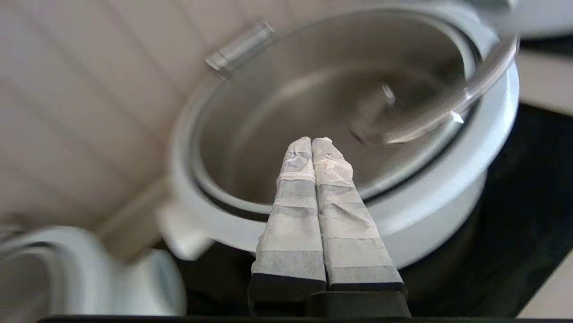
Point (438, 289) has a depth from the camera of 0.260 meters.
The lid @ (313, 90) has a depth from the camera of 0.448 meters.
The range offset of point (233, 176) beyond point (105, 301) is 0.138 meters.
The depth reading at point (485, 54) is 0.247 meters.
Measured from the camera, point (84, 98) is 0.373 meters away.
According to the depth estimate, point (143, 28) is 0.387 meters from the camera.
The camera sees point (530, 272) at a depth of 0.245 meters.
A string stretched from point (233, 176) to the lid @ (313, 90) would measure 0.184 meters.
